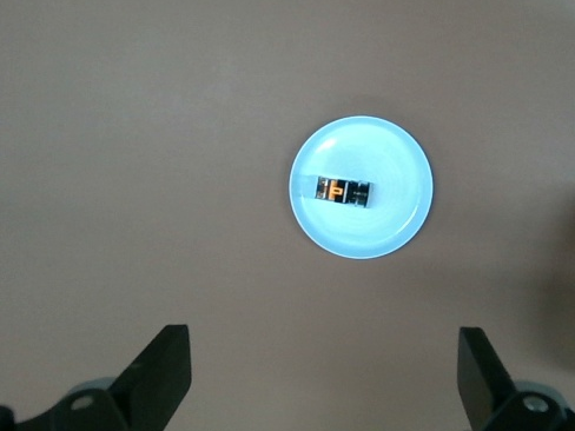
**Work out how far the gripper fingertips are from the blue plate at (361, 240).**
0.446 m

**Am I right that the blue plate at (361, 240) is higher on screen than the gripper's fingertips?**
yes

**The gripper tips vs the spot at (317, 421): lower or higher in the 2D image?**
higher

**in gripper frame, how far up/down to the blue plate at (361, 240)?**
0.059 m down

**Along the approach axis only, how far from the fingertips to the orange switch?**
0.413 m

